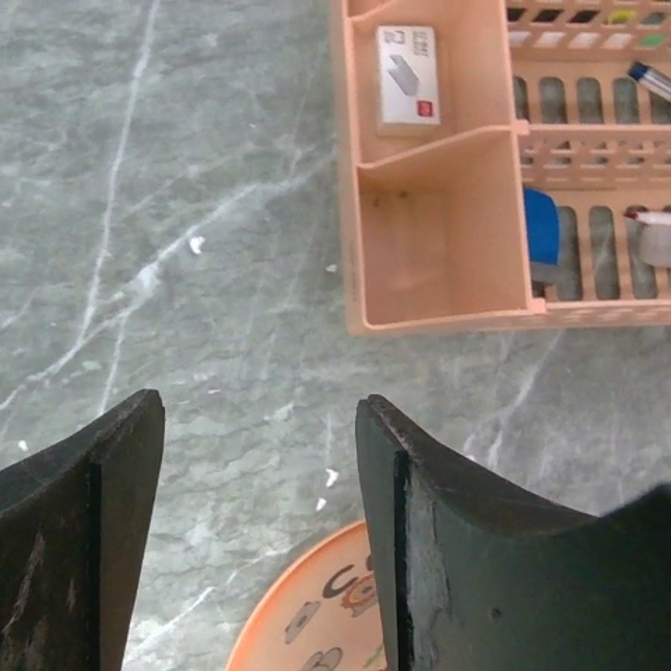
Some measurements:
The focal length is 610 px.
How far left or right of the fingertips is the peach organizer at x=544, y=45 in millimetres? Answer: Right by 155 mm.
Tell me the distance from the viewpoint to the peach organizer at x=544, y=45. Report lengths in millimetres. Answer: About 345 mm.
